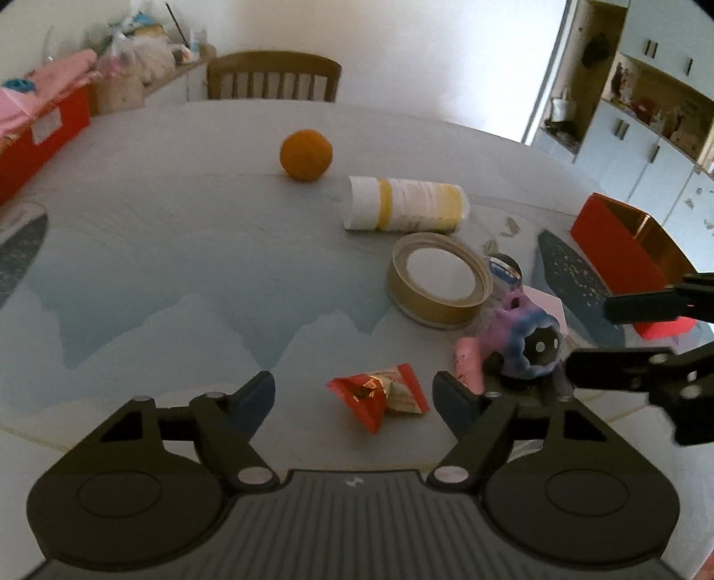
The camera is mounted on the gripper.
In terms of distance to the camera, between the surface at [213, 139] and the surface at [315, 218] the larger belongs to the surface at [213, 139].
The distance of the surface at [628, 210] from the surface at [631, 221] is about 0.029 meters.
The image puts the surface at [631, 221] at a depth of 0.364 meters.
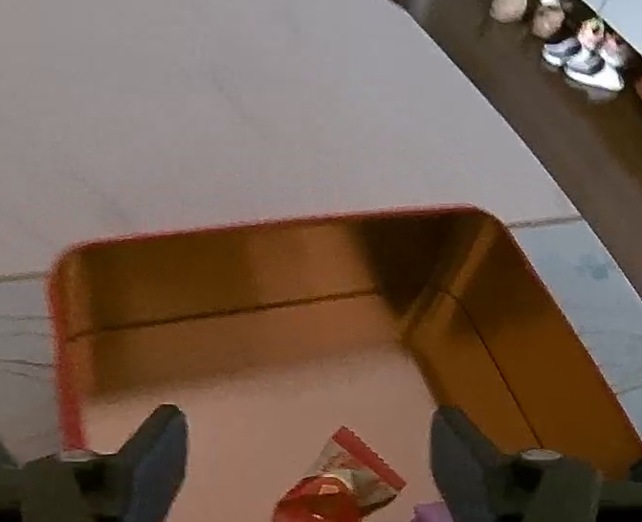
In terms of distance to the camera, between the surface at [105, 135] and the surface at [60, 2] the larger belongs to the surface at [60, 2].
The distance of the surface at [60, 2] from the surface at [363, 51] is about 0.214 meters.
The image puts the surface at [95, 137] at a depth of 0.366 meters.
